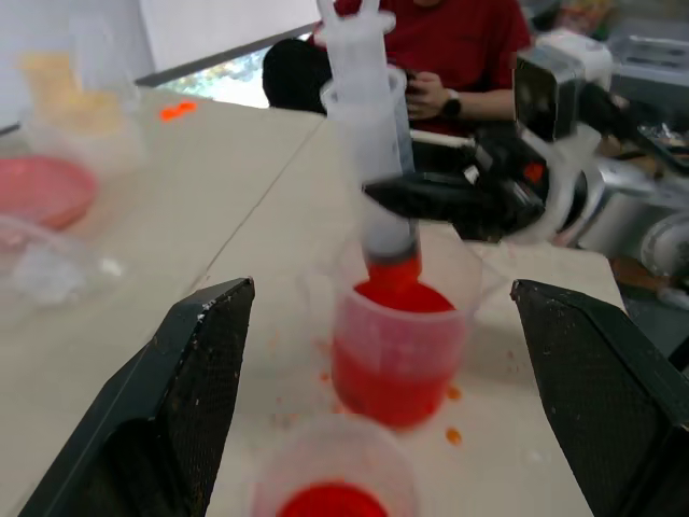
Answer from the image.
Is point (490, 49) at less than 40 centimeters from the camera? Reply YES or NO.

NO

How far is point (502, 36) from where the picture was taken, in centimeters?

about 104.0 centimeters

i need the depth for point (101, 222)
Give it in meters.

about 0.433 meters

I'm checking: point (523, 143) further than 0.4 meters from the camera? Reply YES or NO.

NO

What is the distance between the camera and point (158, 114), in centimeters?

about 63.3 centimeters

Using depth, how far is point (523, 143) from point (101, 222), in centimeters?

about 40.2 centimeters

